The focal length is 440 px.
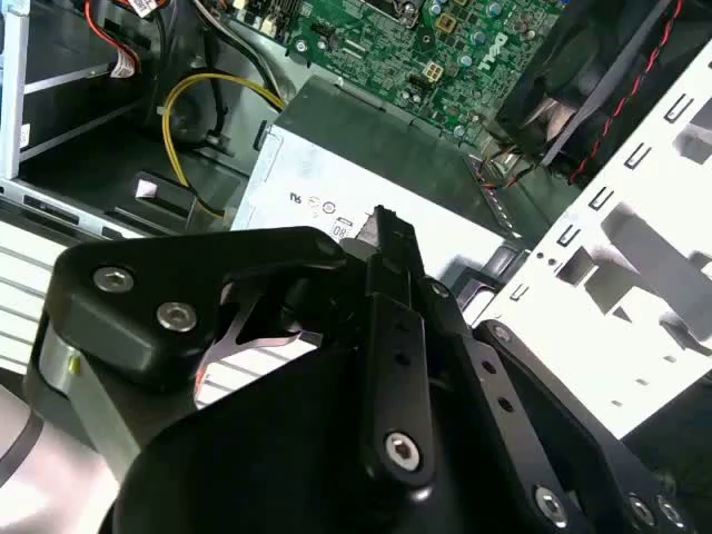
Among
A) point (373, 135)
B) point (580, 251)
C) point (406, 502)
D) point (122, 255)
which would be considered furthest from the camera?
point (580, 251)

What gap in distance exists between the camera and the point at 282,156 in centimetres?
20.9

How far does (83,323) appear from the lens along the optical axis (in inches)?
2.82

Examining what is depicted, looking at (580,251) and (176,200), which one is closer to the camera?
(176,200)

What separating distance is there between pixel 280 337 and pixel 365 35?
0.872 feet

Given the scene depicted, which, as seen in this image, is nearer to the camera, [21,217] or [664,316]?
[21,217]

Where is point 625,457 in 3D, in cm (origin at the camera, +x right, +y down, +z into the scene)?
(5.6, 4.0, 9.0)

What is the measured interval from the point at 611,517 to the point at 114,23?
38.8 cm

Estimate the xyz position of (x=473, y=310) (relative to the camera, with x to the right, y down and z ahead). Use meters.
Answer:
(0.063, 0.025, 0.235)

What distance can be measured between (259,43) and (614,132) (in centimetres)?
24.6

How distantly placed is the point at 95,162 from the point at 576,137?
281mm

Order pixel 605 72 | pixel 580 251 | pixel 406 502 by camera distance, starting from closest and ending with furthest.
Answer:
pixel 406 502 → pixel 605 72 → pixel 580 251

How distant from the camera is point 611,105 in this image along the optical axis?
0.187 metres

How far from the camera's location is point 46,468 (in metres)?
0.388

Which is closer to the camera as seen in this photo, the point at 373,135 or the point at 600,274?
the point at 373,135

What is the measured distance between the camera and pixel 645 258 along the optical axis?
35.0 cm

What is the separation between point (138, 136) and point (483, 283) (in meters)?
0.281

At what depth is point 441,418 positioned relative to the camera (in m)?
0.086

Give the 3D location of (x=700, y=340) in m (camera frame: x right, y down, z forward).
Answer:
(0.217, 0.049, 0.274)

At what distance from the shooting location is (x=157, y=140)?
1.140 ft

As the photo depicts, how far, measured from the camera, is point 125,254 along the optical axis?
0.083 m

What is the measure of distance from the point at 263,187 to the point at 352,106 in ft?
0.394

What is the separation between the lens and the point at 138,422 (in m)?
0.069
